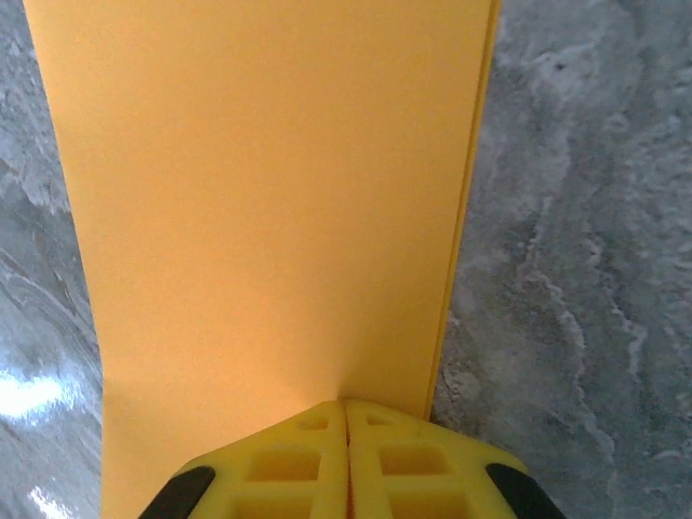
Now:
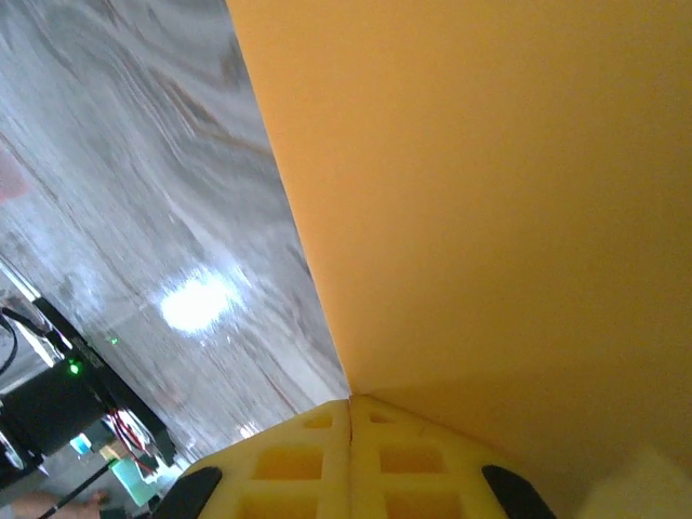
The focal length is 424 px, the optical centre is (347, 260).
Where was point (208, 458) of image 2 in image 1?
on the gripper
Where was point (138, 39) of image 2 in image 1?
[91, 329]
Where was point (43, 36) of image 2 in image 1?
[1, 283]
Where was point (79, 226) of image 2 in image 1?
out of view
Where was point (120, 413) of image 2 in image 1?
out of view
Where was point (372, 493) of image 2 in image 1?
on the gripper
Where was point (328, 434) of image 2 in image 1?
on the gripper
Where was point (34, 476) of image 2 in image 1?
out of view
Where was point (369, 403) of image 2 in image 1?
on the gripper
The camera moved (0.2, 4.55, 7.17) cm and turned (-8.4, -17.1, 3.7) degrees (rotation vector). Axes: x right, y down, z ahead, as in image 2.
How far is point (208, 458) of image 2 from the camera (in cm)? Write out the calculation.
Same point in image 1: it moves with the camera, so can't triangulate
Depth by eye: about 6.7 cm
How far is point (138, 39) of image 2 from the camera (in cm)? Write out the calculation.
Same point in image 1: (91, 329)
Lens distortion: small
Without the rotation = (91, 329) rotated by (8.4, 17.1, -3.7) degrees = (246, 272)
Shift in y = 272 - 39 = 233 px
Pixels from centre = 272 - 260 = 12 px
Depth = (focal length * move down - pixels from centre * move ahead) / shift = (424 * 4.55 - 12 * 7.17) / 233 = (1929.2 - 86.04) / 233 = 1843.16 / 233 = 7.9 cm
